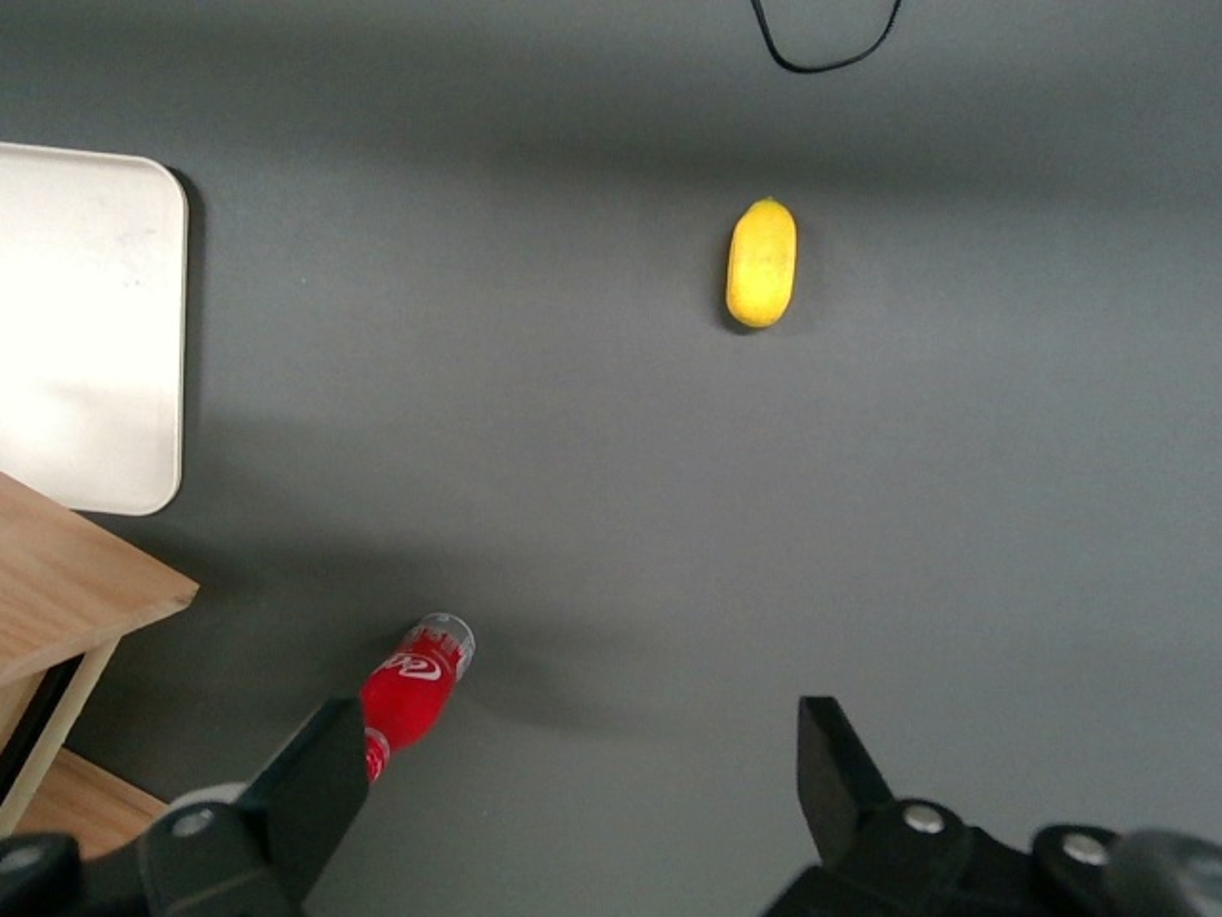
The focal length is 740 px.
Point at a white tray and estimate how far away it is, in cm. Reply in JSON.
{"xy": [90, 220], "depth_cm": 54.9}
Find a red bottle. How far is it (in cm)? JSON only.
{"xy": [405, 696], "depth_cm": 46.0}
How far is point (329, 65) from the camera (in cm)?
53.5
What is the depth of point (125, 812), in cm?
57.8
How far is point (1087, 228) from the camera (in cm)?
54.8
